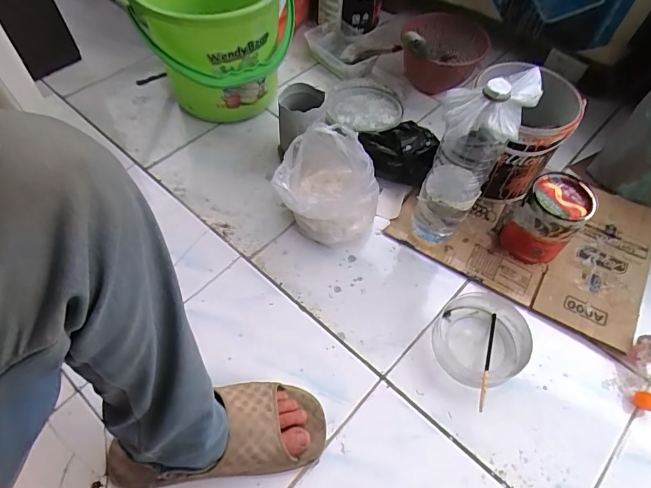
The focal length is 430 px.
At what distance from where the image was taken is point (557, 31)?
1119 mm

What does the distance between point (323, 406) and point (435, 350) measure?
0.676 ft

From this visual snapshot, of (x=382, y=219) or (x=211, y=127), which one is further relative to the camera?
(x=211, y=127)

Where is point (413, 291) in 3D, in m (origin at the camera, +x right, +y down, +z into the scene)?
(0.150, 0.081, 0.741)

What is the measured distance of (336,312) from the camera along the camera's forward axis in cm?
71.8

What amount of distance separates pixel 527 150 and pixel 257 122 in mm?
562

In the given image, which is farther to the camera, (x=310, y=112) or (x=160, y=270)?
(x=310, y=112)

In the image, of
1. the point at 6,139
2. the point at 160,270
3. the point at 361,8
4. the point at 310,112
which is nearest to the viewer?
the point at 6,139

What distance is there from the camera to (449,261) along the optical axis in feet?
2.55

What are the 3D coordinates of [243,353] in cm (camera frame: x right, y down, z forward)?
(-12.0, 16.1, 63.7)

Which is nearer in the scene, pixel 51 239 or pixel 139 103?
pixel 51 239

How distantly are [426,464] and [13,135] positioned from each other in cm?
55.6

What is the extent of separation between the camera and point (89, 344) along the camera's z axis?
0.32 metres

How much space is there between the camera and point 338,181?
0.82 meters

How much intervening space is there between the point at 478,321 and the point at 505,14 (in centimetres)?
97.3

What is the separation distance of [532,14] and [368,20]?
48.8cm

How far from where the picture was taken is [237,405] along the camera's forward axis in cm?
54.3

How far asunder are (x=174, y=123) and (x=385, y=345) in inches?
26.86

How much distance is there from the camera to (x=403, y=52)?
1135 mm

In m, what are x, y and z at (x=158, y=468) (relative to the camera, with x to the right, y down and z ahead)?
(-0.193, 0.260, 0.500)

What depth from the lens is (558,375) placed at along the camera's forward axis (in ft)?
2.22

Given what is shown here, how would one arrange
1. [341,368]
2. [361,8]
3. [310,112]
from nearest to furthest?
[341,368], [310,112], [361,8]

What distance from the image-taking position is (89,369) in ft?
1.18
